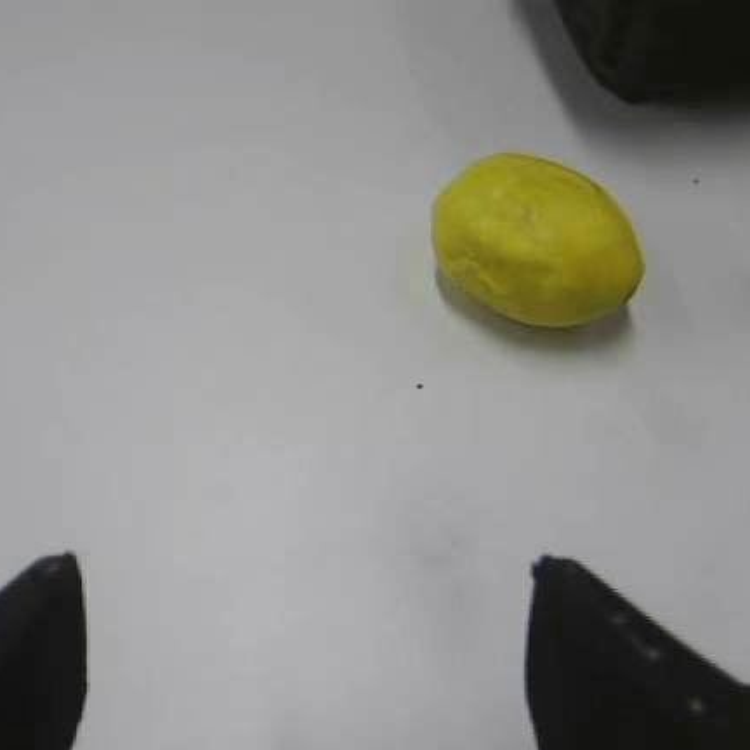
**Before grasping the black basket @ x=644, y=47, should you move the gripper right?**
Yes.

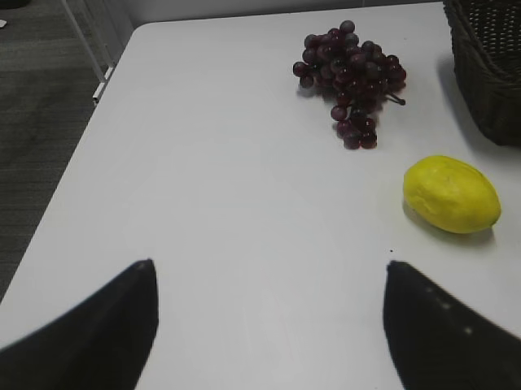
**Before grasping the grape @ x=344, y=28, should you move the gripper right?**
Yes.

